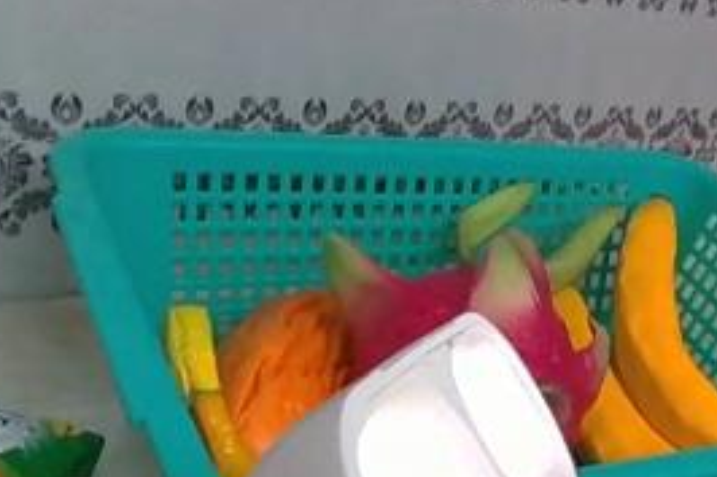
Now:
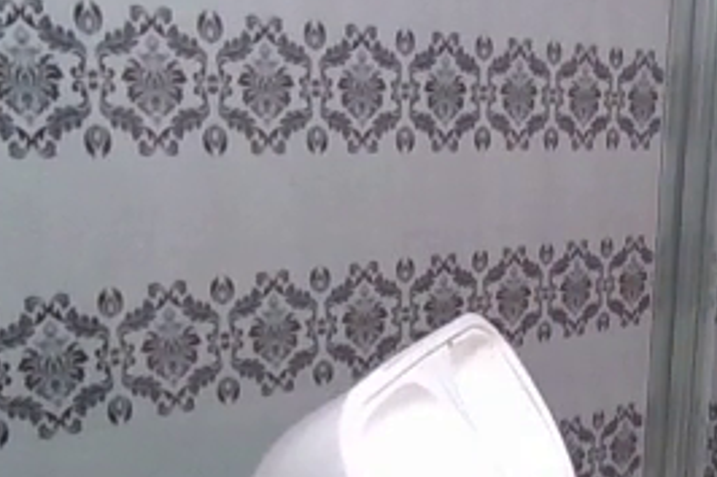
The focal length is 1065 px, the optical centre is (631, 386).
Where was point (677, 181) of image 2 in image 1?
out of view
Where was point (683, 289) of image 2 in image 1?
out of view
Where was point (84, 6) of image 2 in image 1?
out of view
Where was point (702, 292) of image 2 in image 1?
out of view
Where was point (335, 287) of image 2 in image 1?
out of view
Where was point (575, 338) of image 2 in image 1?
out of view
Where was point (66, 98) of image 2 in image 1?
out of view
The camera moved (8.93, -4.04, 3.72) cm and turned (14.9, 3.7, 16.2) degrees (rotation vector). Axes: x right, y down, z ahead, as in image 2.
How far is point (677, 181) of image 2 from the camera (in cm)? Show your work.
Same point in image 1: out of view, so can't triangulate
Depth: about 80.5 cm
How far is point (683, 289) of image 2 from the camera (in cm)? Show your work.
Same point in image 1: out of view, so can't triangulate
Depth: about 82.3 cm
